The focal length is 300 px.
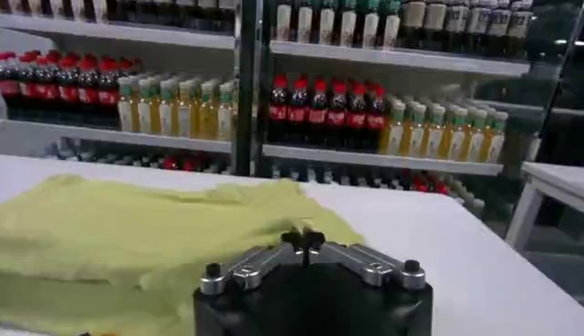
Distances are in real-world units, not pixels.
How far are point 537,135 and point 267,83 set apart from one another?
0.917m

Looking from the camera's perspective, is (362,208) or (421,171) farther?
(421,171)

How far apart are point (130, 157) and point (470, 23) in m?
1.406

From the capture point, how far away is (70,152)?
1223mm

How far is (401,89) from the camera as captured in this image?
1.348 meters

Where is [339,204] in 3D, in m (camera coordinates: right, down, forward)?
(0.077, 0.054, 0.528)

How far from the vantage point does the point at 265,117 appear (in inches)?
43.58

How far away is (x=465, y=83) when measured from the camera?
4.445 feet

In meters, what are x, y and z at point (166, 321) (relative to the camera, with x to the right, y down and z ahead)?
(-0.113, 0.130, 0.263)

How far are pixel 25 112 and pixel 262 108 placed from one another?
2.945ft

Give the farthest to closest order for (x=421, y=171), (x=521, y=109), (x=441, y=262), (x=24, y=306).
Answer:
(x=421, y=171) → (x=521, y=109) → (x=441, y=262) → (x=24, y=306)

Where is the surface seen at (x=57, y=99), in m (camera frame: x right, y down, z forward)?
(-0.874, -0.274, 1.095)

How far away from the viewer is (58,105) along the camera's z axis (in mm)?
1106

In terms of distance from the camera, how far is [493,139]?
1092 millimetres

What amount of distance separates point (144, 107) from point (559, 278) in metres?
2.254

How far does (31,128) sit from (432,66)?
145.9cm

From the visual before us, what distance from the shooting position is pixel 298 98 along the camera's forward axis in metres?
1.087

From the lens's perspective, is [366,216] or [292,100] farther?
[292,100]

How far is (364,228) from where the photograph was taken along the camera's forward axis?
17.99 inches

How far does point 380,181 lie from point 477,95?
604mm

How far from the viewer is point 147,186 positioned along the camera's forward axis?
51.6 cm

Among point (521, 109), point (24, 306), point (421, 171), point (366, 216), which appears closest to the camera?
point (24, 306)

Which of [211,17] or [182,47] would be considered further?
[182,47]
